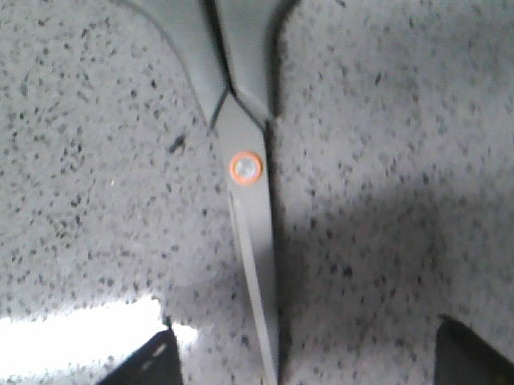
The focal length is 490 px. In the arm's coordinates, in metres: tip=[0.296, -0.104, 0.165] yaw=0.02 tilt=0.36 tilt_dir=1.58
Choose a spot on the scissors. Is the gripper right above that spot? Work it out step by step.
Scissors: pixel (221, 39)
Going straight down, the gripper lands at: (308, 317)
Gap right in the image ≈ -0.026 m
Gap up in the image ≈ 0.095 m
Image right, in the arm's axes = (cos(yaw), sin(yaw)) = (cos(0.02), sin(0.02)) = (1.000, 0.020)
Image up, in the arm's axes = (-sin(yaw), cos(yaw)) = (-0.020, 1.000)
Move = gap right * image right + gap up * image up = -0.026 * (1.000, 0.020) + 0.095 * (-0.020, 1.000) = (-0.028, 0.094) m
Goal = tip + move = (0.296, -0.104) + (-0.028, 0.094) = (0.268, -0.010) m
Distance to move = sqrt((-0.028)^2 + 0.094^2) = 0.098 m
Lined up (within 0.02 m)? 0.098 >= 0.02, so no
